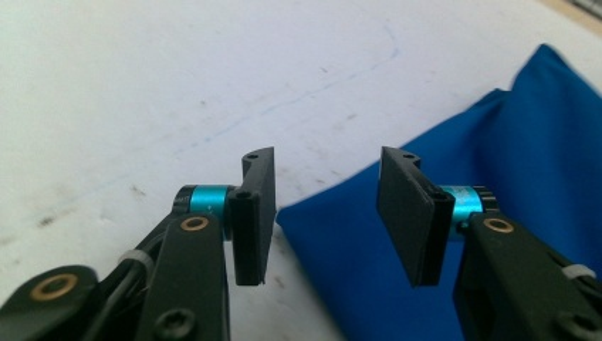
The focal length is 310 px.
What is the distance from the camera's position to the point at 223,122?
0.155 meters

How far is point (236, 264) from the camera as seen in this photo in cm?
8.0

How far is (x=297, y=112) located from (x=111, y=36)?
0.118 metres

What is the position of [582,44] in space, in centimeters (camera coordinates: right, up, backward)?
(24.3, 10.9, -26.5)

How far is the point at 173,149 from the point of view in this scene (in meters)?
0.141

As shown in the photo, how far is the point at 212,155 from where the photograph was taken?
0.143m

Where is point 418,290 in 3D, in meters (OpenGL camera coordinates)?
(0.044, -0.046, -0.117)

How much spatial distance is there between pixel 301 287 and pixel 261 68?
0.125 metres

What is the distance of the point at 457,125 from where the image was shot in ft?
0.558

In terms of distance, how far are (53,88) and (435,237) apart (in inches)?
7.11

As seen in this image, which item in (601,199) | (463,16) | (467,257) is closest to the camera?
(467,257)

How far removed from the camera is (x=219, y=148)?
0.146 m

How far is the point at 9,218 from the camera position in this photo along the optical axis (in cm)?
11.4

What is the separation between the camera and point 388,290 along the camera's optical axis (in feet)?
0.388

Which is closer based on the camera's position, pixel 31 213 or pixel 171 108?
pixel 31 213

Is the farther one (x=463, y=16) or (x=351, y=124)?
(x=463, y=16)

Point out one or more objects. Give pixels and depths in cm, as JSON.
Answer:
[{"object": "cloth", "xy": [396, 283], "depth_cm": 12.0}]

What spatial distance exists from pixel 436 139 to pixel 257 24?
136 mm
